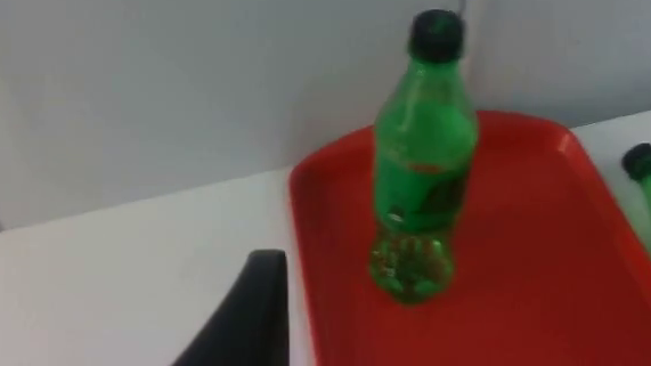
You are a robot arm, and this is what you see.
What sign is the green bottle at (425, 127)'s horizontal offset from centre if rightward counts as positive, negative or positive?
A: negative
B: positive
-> B
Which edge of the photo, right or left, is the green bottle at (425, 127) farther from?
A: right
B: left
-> B
